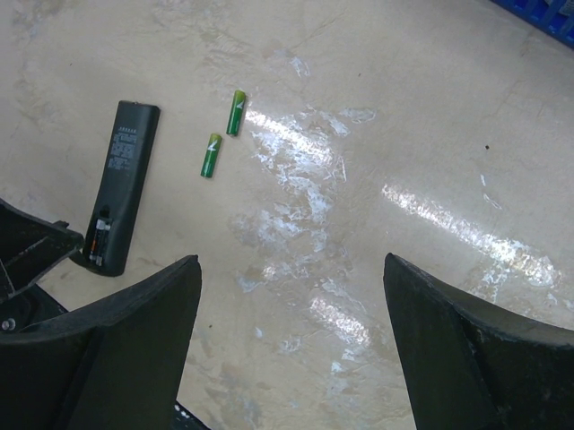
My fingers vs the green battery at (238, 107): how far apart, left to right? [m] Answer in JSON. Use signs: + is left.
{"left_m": 0.053}

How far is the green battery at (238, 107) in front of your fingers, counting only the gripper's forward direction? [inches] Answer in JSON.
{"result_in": 8.6}

